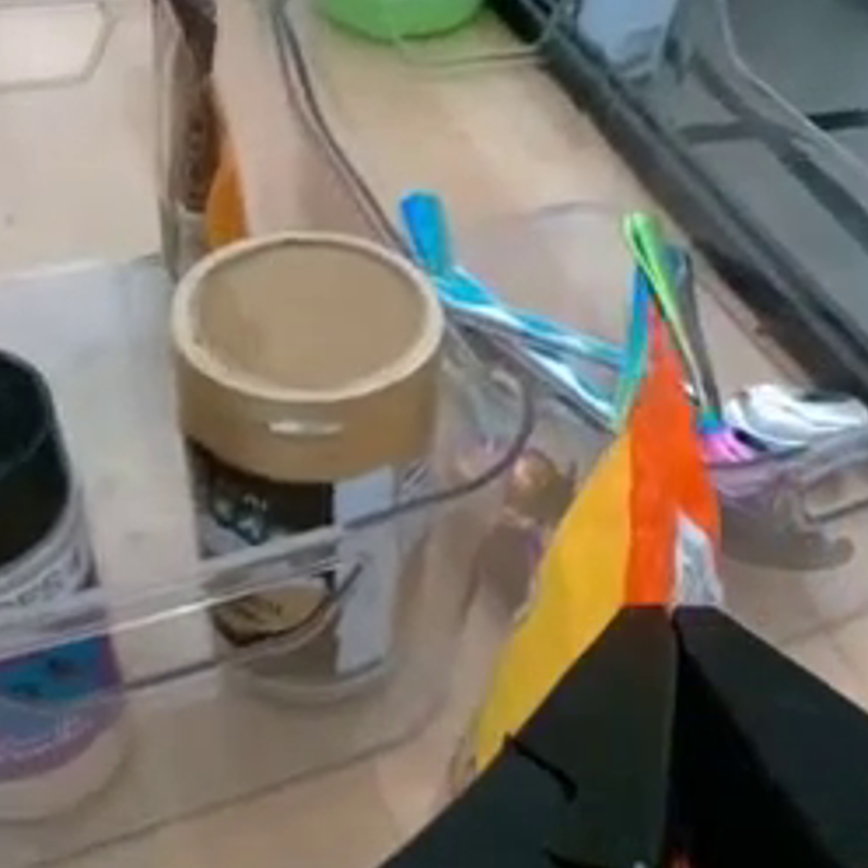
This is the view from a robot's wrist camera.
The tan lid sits 247 mm from the camera.
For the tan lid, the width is 52 mm.
